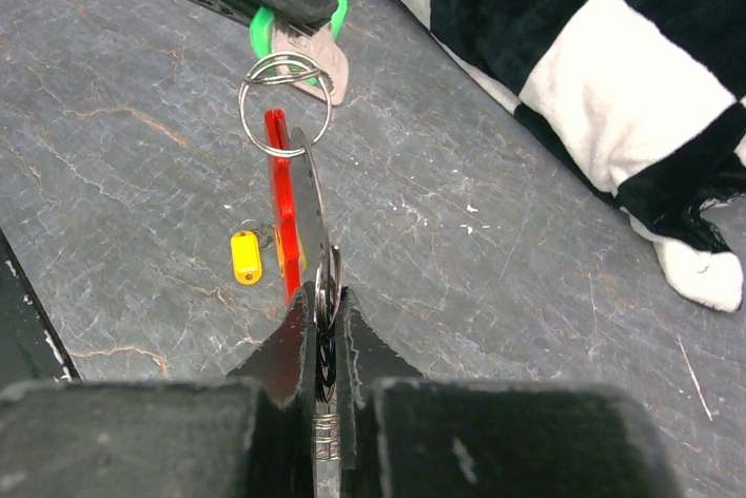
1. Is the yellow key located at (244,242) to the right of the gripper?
No
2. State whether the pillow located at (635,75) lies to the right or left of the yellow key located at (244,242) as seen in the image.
Right
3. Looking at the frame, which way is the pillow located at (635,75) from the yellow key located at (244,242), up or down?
Up
